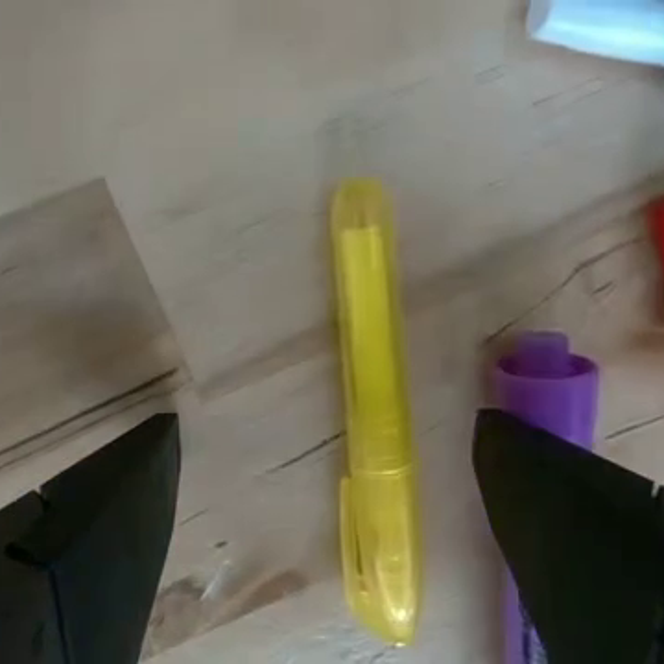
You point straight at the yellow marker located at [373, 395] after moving 7 millimetres right and 6 millimetres up.
